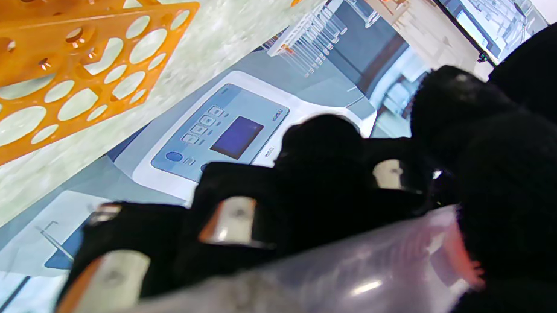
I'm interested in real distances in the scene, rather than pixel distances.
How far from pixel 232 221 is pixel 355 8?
1.337m

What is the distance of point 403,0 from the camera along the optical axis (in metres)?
2.212

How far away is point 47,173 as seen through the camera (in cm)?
37.1

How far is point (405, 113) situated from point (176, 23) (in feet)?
3.837

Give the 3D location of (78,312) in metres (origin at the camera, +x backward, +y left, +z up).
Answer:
(-0.066, 0.040, -0.031)

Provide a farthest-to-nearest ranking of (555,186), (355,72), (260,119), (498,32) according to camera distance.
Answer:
(498,32) > (355,72) > (260,119) > (555,186)

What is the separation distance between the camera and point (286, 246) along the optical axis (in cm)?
7.8

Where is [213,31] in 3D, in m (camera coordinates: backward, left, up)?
(-0.432, 0.083, 0.161)

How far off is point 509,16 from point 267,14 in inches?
91.19

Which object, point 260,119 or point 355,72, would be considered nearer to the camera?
point 260,119

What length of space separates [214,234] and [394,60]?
1326mm

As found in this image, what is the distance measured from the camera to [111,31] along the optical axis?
6.57 inches

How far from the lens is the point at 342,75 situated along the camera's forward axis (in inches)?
45.86

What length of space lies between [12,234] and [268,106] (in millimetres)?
583

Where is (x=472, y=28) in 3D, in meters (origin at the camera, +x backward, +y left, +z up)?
(-1.617, -0.977, 0.644)

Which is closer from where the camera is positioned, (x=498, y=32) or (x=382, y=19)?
(x=382, y=19)

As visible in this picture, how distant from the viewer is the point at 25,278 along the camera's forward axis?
481 mm

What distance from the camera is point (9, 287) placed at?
0.468 meters

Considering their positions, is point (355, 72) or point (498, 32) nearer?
point (355, 72)

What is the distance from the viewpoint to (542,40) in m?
0.172

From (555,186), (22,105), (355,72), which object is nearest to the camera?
(555,186)

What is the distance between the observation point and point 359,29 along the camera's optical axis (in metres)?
1.240

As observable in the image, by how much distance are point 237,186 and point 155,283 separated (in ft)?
0.095
